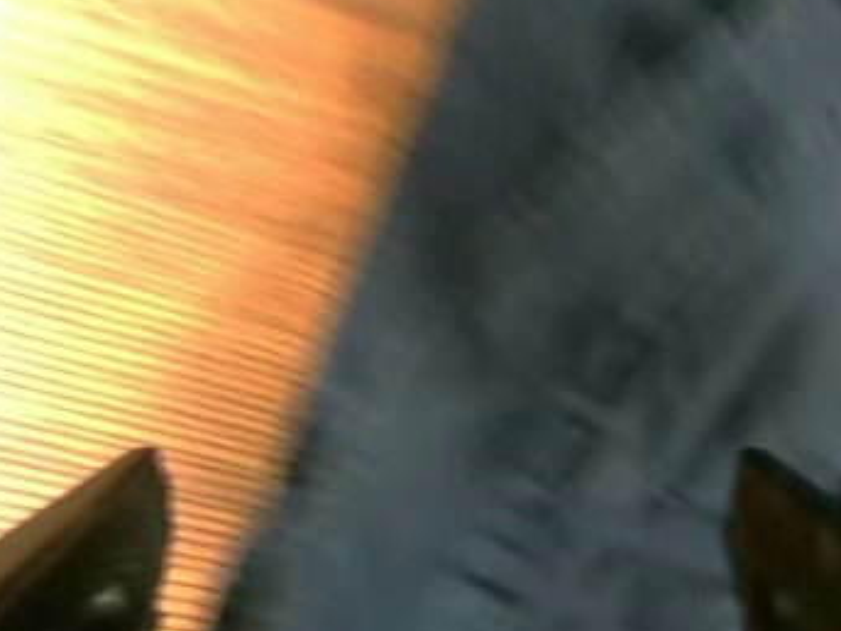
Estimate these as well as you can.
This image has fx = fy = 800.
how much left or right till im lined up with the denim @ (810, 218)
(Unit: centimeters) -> right: 7.7
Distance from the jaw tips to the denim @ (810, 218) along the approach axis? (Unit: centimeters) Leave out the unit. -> 8.3
